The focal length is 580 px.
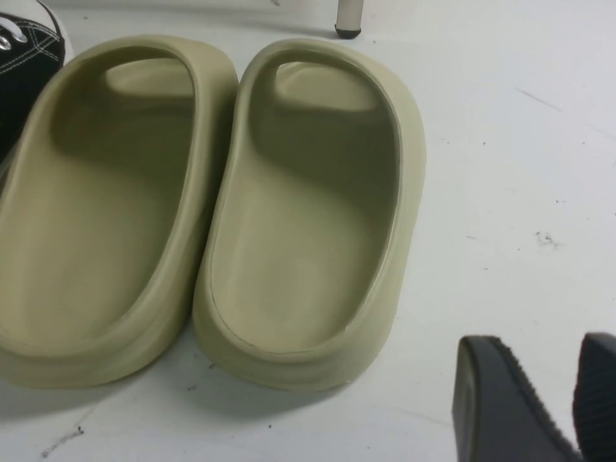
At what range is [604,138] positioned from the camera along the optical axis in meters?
0.408

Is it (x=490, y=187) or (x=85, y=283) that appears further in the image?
(x=490, y=187)

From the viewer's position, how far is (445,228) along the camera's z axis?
1.096ft

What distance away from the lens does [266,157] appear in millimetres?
305

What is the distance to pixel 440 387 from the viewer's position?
10.14 inches

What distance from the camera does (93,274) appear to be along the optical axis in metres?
0.271

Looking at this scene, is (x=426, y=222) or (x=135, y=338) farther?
(x=426, y=222)

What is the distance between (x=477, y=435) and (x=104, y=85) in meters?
0.293

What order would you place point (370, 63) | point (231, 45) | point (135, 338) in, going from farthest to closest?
1. point (231, 45)
2. point (370, 63)
3. point (135, 338)

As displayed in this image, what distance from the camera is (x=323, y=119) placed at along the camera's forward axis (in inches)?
12.51

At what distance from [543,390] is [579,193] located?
0.152 m

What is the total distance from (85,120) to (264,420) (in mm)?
193

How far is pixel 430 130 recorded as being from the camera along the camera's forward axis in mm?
409

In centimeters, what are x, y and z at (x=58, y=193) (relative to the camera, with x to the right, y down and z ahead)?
(-12.9, -1.9, 29.8)

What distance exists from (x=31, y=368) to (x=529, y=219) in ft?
0.891

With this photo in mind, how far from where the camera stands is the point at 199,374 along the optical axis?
0.256m

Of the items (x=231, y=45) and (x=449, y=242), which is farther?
(x=231, y=45)

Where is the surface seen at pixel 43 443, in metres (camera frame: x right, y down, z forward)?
(-0.106, 0.085, 0.230)

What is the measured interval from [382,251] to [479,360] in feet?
0.473

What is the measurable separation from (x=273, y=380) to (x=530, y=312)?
13.6 centimetres

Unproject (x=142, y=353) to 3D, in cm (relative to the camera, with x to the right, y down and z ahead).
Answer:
(-7.0, 5.2, 24.5)

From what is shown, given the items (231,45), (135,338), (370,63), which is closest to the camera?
(135,338)

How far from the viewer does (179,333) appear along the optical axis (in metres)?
0.270
